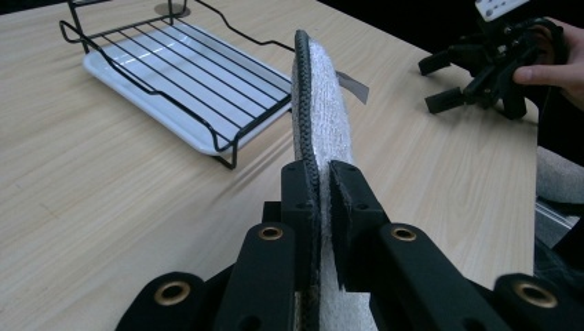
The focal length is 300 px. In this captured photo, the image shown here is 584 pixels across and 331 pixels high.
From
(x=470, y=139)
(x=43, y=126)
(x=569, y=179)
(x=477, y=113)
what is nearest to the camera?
(x=43, y=126)

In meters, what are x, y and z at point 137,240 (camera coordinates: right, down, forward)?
(-0.107, 0.052, 0.205)

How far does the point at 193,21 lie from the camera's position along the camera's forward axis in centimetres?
42.0

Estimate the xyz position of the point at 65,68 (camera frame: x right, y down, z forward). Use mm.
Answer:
(-232, -100, 304)

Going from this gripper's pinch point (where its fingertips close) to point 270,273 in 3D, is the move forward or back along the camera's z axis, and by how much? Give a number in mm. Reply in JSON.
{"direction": "back", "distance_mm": 56}

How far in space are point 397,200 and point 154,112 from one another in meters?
0.235

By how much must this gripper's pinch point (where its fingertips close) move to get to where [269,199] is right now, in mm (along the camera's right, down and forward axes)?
(-29, 20, 135)

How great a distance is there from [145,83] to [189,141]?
8.3 centimetres

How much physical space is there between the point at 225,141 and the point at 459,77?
1.302 ft

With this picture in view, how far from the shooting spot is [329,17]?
20.58 inches

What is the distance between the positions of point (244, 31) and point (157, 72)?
16.8 centimetres

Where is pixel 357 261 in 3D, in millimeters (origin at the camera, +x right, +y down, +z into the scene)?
(17, 25, 79)

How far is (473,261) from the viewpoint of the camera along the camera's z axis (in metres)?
0.250

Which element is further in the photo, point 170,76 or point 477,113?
point 477,113

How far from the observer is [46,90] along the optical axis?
0.279 m

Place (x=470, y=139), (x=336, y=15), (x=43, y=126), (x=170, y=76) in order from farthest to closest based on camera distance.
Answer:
(x=336, y=15), (x=470, y=139), (x=170, y=76), (x=43, y=126)

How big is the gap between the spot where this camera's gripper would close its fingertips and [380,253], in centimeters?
4.7

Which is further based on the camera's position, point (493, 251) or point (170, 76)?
point (170, 76)

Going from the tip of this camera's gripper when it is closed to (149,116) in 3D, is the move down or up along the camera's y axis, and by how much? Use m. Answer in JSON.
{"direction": "up", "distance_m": 0.054}

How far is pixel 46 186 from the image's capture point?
0.710 feet

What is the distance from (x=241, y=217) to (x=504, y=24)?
35.4 centimetres

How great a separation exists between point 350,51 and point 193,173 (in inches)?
12.60

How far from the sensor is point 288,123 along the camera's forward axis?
316 millimetres

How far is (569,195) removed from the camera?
4.742ft

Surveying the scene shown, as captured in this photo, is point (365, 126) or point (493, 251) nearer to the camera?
point (493, 251)

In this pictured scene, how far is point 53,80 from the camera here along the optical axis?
0.289 metres

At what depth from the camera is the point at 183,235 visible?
8.42 inches
